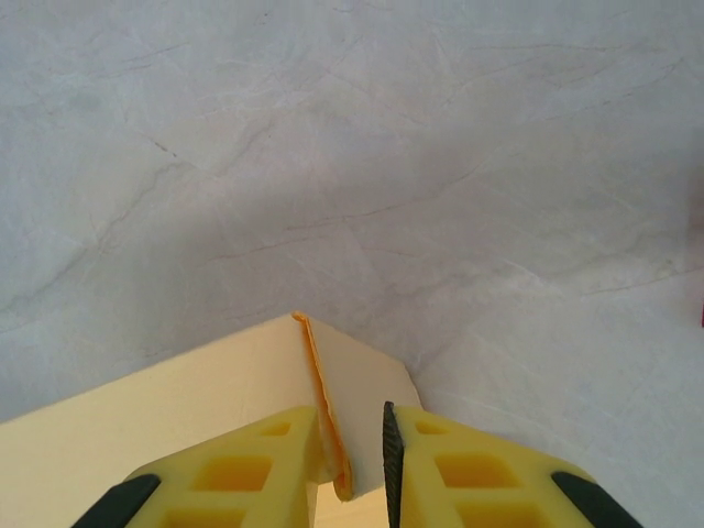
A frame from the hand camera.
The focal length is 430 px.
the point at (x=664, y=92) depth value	17.2 centimeters.
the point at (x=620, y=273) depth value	17.0 centimeters.
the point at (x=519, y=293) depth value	18.1 centimeters.
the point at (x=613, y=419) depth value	16.6 centimeters.
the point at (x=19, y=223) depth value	26.9 centimeters.
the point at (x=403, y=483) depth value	6.8 centimeters.
